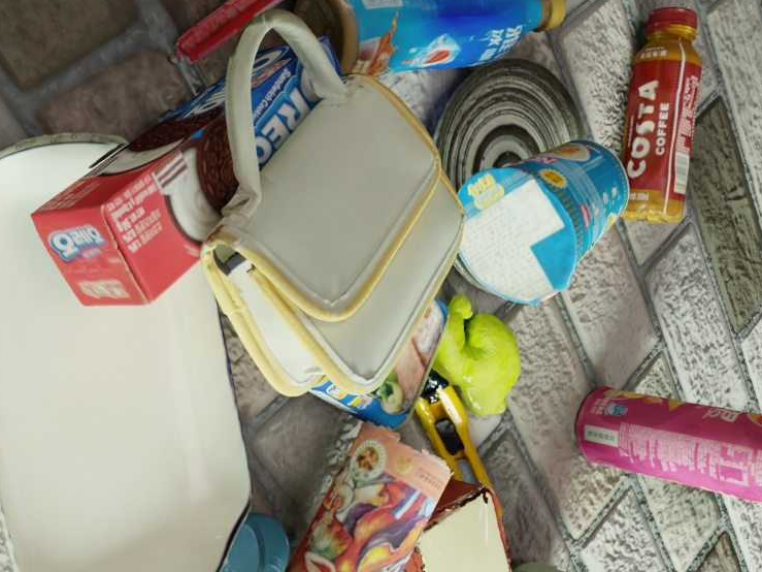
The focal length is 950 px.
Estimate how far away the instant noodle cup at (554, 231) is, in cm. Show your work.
Edges: (457, 197), (628, 197)
True size: about 12.1 cm
Size in the image = 628 - 457 = 171 px
Depth = focal length * true size / size in the image = 950 * 12.1 / 171 = 67.2 cm
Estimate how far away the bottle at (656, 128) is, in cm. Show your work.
Edges: (674, 7), (647, 221)
True size: about 18.3 cm
Size in the image = sqrt((674 - 647)^2 + (221 - 7)^2) = 216 px
Depth = focal length * true size / size in the image = 950 * 18.3 / 216 = 80.5 cm
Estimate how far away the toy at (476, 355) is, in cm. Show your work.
Edges: (467, 297), (467, 409)
True size: about 8.4 cm
Size in the image = 409 - 297 = 112 px
Depth = focal length * true size / size in the image = 950 * 8.4 / 112 = 71.2 cm
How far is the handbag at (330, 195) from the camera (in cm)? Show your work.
Edges: (291, 12), (291, 397)
True size: about 20.3 cm
Size in the image = 397 - 12 = 385 px
Depth = focal length * true size / size in the image = 950 * 20.3 / 385 = 50.1 cm
